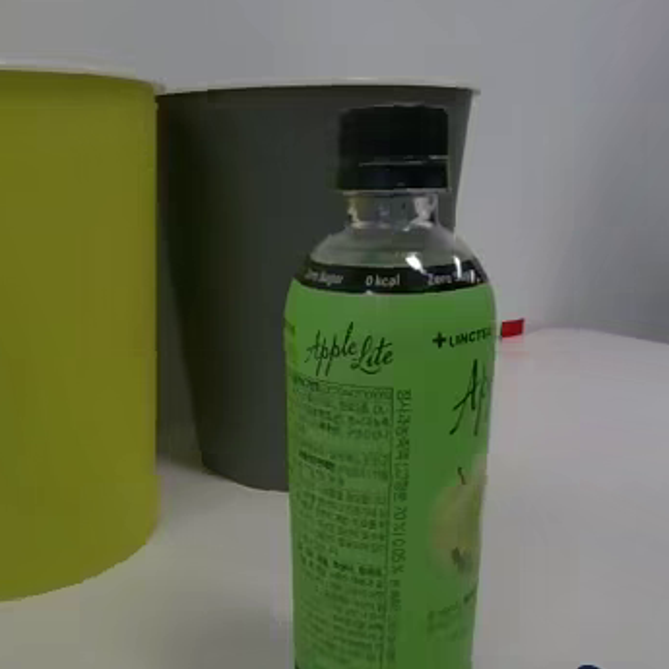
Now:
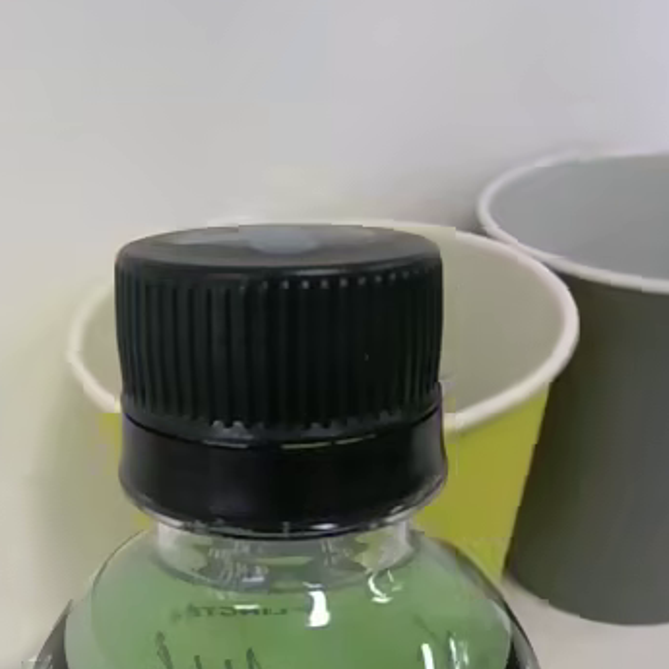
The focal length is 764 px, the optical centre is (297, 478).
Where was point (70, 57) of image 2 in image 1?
out of view
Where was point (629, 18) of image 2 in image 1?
[276, 3]
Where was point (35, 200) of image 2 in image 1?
out of view
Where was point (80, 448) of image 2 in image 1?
out of view
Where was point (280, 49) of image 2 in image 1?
out of view
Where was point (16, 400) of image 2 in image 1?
out of view
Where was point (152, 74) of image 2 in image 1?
out of view
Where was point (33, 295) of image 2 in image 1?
out of view
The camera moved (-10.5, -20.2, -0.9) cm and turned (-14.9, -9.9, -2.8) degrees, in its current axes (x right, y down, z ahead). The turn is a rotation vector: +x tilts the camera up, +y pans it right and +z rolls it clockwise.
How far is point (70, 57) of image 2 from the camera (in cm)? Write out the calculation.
In image 1: out of view, so can't triangulate
Depth ~ 31.2 cm
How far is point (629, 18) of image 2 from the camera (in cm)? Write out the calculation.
In image 1: (276, 3)
Lens distortion: small
Corrected for the turn = (276, 3) rotated by (14.9, 9.9, 2.8) degrees = (456, -343)
Shift in y = -343 - 18 = -361 px
Pixels from centre = -343 - 478 = -821 px
Depth = (focal length * move down - pixels from centre * move ahead) / shift = (764 * (-20.2) - (-821) * (-0.9)) / (-361) = (-15432.8 - 738.9) / (-361) = -16171.7 / (-361) = 44.8 cm
